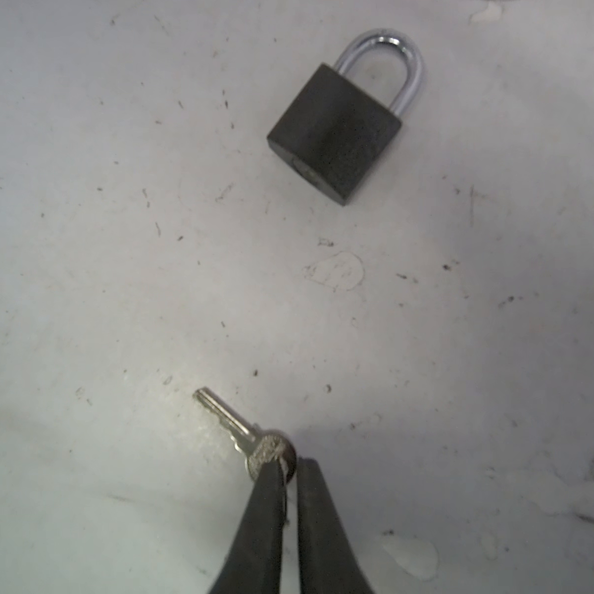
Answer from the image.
**If a plate must go to the left of both the shackle and the small silver key at x=267, y=446 in the image, which one must it go beside, the small silver key at x=267, y=446 or the shackle?
A: the shackle B: the small silver key**
B: the small silver key

**If you push the shackle toward the centre of the photo, on which side of it are you, left or right?
A: left B: right**
B: right

**In standard image coordinates, where y grows downward, which of the small silver key at x=267, y=446 or the padlock has the smaller y value?
A: the padlock B: the small silver key**
A: the padlock

